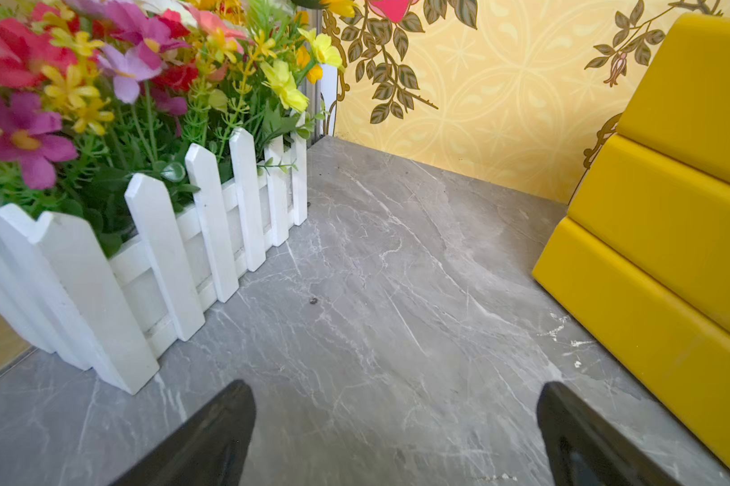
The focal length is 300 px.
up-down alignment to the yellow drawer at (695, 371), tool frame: 9 cm down
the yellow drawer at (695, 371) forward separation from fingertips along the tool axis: 8 cm
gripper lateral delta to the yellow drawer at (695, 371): 21 cm to the right
